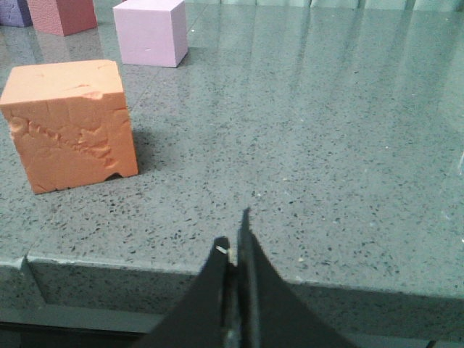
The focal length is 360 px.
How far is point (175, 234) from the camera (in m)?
0.194
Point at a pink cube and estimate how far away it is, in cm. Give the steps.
Location: (150, 32)
Edge pixels: (117, 33), (186, 33)
Size in pixels = 186 - 117 = 69 px
True size ≈ 7.9 cm
Distance = focal length · true size / size in pixels = 360 · 7.9 / 69 = 41.2 cm
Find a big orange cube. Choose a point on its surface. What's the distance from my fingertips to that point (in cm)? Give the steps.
Where the fingertips would meet: pixel (238, 263), depth ≈ 11.7 cm
Big orange cube: pixel (69, 123), depth ≈ 20.3 cm
Forward = object depth - fingertip depth = 20.3 - 11.7 = 8.6 cm
Right of the fingertips ≈ -9.3 cm
Down from the fingertips ≈ -5.6 cm
Distance = √(forward² + right² + down²) = √(8.6² + (-9.3)² + (-5.6)²) = 13.8 cm
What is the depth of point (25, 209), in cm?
20.8
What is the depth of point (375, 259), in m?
0.182
